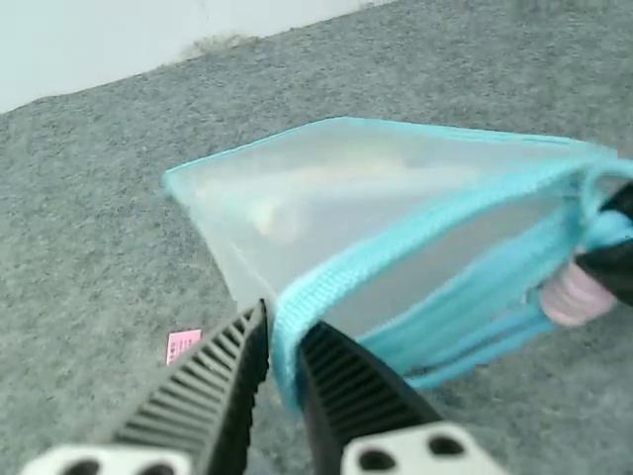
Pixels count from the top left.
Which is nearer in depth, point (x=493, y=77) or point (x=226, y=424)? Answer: point (x=226, y=424)
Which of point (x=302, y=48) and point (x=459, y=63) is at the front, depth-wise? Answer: point (x=459, y=63)
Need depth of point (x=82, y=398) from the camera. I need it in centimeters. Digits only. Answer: 20.7
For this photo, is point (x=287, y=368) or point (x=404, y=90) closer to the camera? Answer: point (x=287, y=368)
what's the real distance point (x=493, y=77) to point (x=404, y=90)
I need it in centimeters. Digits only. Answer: 5.4
